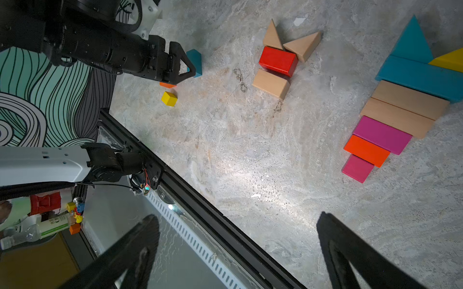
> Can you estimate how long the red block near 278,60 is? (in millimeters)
64 mm
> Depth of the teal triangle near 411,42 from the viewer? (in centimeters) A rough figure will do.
21 cm
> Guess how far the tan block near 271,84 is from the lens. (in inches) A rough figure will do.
11 in
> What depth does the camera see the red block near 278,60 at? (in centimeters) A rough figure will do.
28 cm
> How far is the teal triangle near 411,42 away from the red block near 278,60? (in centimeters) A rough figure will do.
17 cm
